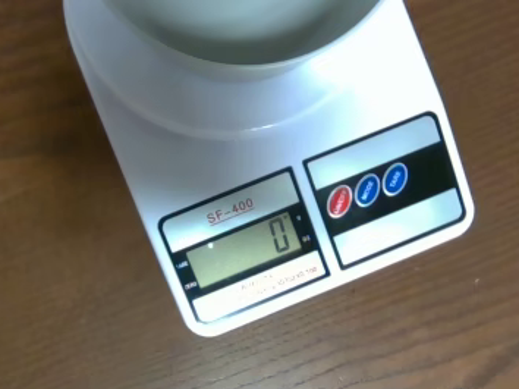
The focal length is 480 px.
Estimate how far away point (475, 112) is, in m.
0.245
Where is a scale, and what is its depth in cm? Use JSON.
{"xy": [293, 171], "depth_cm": 22.2}
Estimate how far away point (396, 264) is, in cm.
24.4
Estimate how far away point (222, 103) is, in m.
0.200
